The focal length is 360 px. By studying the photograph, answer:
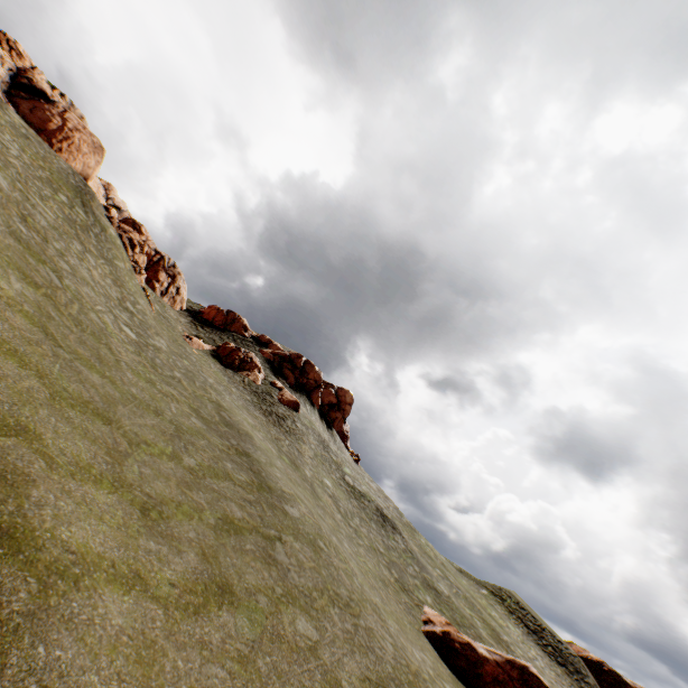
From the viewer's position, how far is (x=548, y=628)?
55.7m

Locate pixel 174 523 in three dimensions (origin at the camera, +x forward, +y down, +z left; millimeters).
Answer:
(11019, 5637, 5327)

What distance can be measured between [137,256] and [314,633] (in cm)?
3769

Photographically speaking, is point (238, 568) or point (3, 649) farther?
point (238, 568)

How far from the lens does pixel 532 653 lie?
4113 centimetres

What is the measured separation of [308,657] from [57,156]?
45.9 meters

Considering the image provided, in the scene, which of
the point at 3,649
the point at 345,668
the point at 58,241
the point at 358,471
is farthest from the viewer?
the point at 358,471

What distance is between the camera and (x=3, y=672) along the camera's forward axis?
4.84 metres

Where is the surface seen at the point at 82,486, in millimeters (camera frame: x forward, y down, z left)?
(8891, 3628, 6635)

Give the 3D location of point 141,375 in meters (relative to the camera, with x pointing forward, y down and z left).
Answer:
(18.88, 1.74, 10.82)

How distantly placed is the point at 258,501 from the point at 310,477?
13.6 m

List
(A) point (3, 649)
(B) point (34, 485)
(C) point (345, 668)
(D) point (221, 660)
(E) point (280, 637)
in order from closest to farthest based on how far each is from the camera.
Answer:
(A) point (3, 649), (B) point (34, 485), (D) point (221, 660), (E) point (280, 637), (C) point (345, 668)

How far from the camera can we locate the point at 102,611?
670 cm

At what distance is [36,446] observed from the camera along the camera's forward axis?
8502mm

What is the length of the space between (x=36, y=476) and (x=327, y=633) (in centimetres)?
1035

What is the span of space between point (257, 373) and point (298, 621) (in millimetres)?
31934

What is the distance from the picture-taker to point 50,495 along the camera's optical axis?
764 centimetres

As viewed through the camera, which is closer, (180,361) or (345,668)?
(345,668)

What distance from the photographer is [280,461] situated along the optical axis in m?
26.3

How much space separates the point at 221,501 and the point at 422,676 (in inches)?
450

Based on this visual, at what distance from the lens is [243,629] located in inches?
378

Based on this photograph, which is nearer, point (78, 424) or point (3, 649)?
point (3, 649)

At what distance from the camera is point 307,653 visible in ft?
34.5
